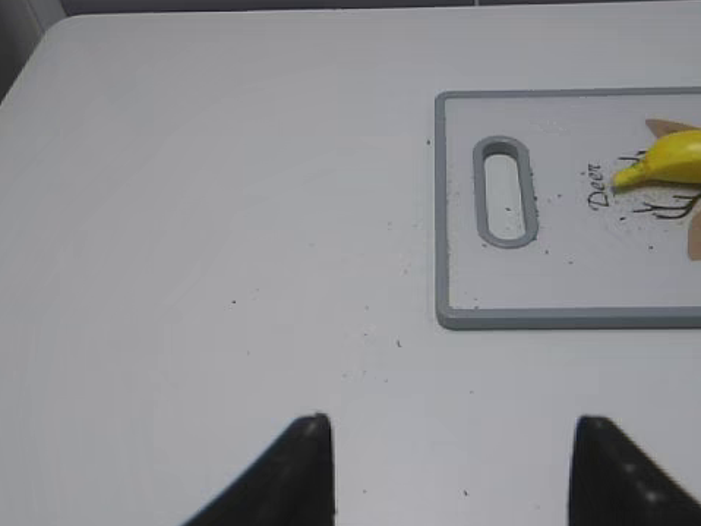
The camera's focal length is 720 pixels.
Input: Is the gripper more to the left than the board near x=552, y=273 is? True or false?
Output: true
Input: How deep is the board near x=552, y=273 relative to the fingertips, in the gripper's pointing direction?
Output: ~31.6 centimeters
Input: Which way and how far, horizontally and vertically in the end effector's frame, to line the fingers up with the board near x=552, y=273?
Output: 6.6 centimeters to the right / 8.0 centimeters down
